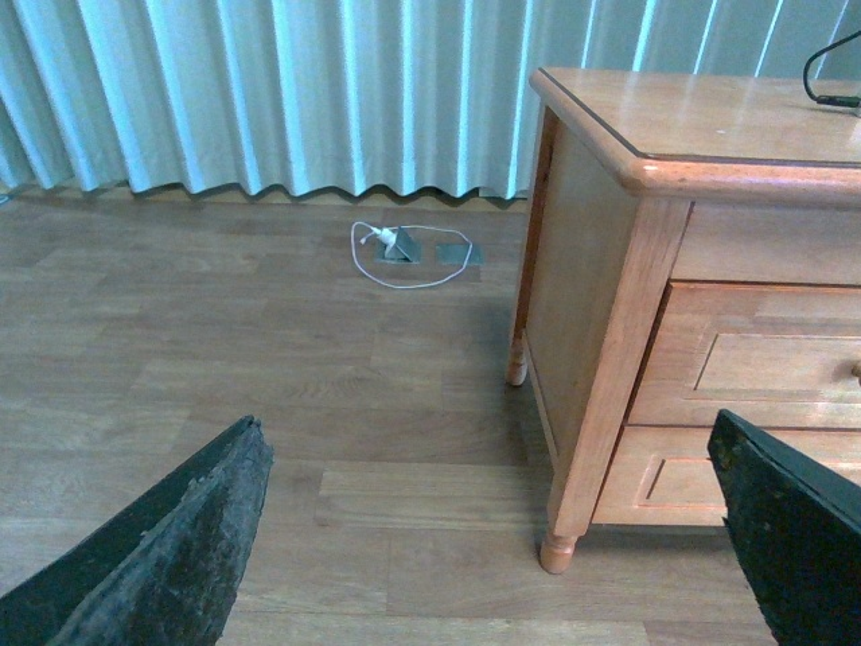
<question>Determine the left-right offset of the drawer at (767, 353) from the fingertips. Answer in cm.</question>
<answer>27.0 cm right</answer>
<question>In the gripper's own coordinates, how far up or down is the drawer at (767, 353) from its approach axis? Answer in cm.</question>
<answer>17.0 cm down</answer>
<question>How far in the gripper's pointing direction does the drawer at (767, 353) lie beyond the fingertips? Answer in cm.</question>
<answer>about 29.3 cm</answer>
